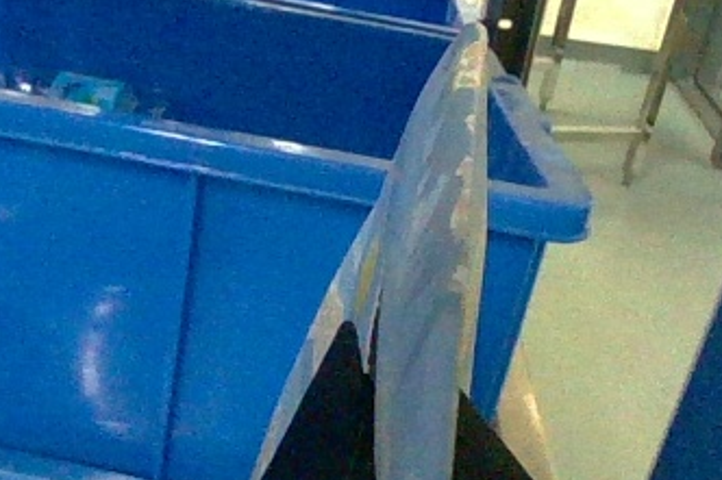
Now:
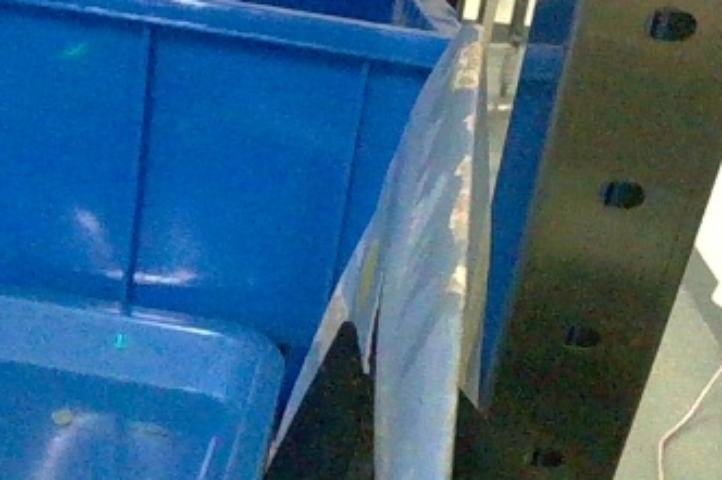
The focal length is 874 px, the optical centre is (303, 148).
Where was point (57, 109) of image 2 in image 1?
[83, 259]
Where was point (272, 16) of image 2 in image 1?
[347, 169]
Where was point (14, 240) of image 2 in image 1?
[29, 400]
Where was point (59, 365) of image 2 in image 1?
out of view
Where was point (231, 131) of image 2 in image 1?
[290, 292]
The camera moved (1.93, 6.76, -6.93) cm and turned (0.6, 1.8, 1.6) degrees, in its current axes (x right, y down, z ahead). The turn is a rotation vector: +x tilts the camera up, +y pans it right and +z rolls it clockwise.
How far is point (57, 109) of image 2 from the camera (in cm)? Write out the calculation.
In image 1: (83, 259)
Lens distortion: small
Without the rotation = (83, 259) rotated by (-0.6, -1.8, -1.6) degrees = (57, 276)
Shift in y = 276 − 109 = 167 px
Pixels from centre = 276 − 148 = 128 px
Depth = (focal length × move down − pixels from centre × move ahead) / shift = (874 × 6.76 − 128 × (-6.93)) / 167 = (5908.24 − (-887.04)) / 167 = 6795.28 / 167 = 40.7 cm
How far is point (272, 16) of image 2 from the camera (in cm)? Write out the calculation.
In image 1: (347, 169)
Lens distortion: small
Without the rotation = (347, 169) rotated by (-0.6, -1.8, -1.6) degrees = (320, 177)
Shift in y = 177 − 16 = 161 px
Pixels from centre = 177 − 148 = 29 px
Depth = (focal length × move down − pixels from centre × move ahead) / shift = (874 × 6.76 − 29 × (-6.93)) / 161 = (5908.24 − (-200.97)) / 161 = 6109.21 / 161 = 37.9 cm
